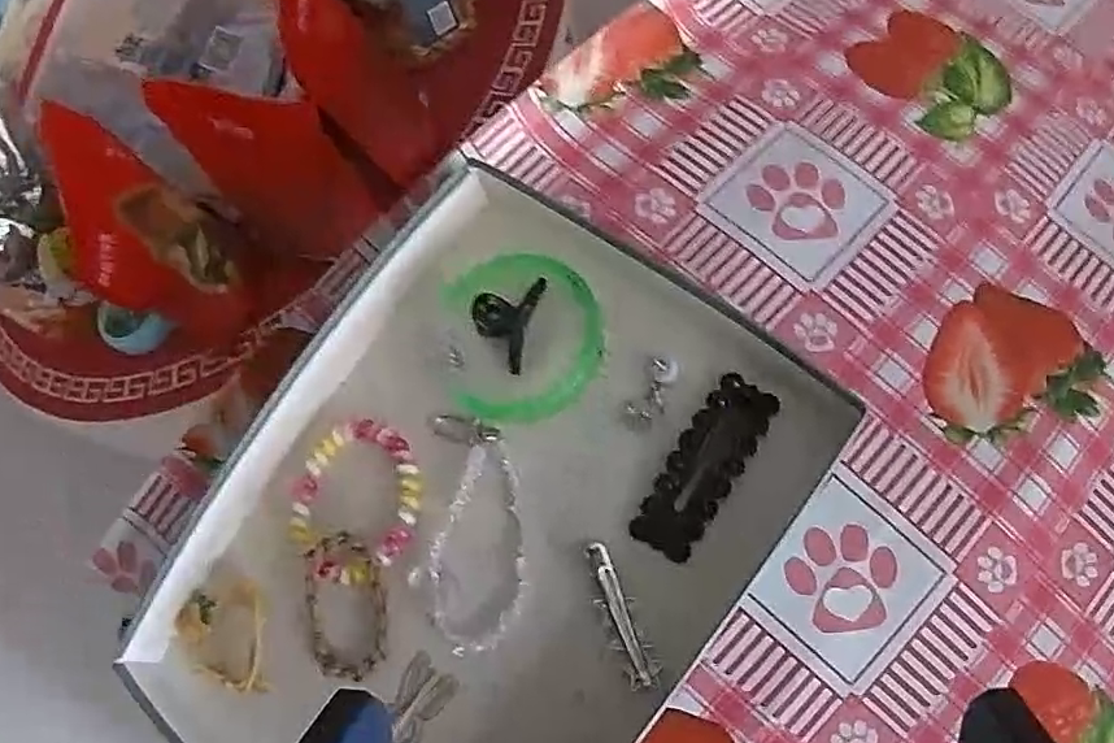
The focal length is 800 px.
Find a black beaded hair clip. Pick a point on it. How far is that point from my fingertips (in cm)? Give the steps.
Where the fingertips would meet: at (679, 707), depth ≈ 12.9 cm
Black beaded hair clip: at (718, 442), depth ≈ 33.4 cm
Forward = object depth − fingertip depth = 33.4 − 12.9 = 20.5 cm
Right of the fingertips ≈ 1.8 cm
Down from the fingertips ≈ -5.5 cm
Total distance = √(forward² + right² + down²) = √(20.5² + 1.8² + (-5.5)²) = 21.3 cm
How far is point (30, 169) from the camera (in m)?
0.47
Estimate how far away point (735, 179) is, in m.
0.37
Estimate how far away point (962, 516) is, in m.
0.33
